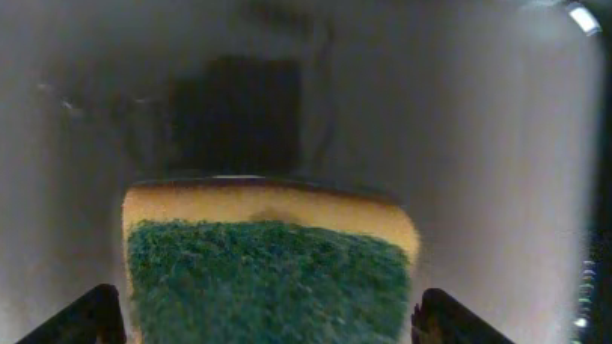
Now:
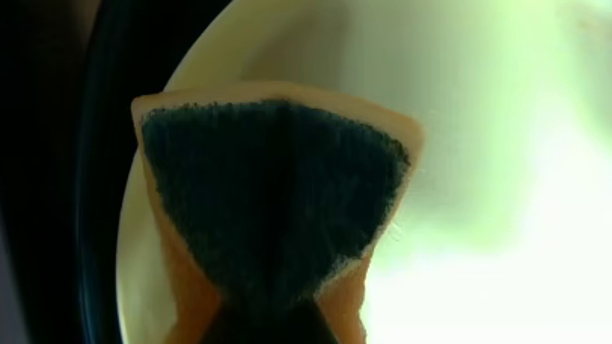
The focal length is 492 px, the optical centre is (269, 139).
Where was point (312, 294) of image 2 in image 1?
on the gripper
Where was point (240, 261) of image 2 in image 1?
moved
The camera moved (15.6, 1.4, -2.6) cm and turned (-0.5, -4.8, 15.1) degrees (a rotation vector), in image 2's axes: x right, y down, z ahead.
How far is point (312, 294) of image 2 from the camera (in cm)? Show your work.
In image 1: it moves with the camera, so can't triangulate
Depth by eye ≈ 8.6 cm
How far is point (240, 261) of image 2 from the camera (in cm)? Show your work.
In image 1: it moved, so can't triangulate
Depth by eye ≈ 8.8 cm
